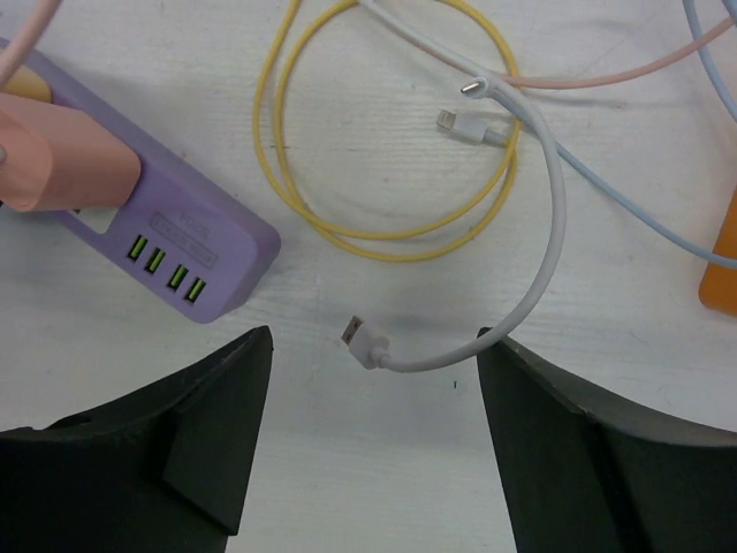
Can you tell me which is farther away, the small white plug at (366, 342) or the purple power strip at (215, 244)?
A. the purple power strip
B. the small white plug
B
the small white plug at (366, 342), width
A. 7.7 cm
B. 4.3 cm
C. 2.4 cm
C
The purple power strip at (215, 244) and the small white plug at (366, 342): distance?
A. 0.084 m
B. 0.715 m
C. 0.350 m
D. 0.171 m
A
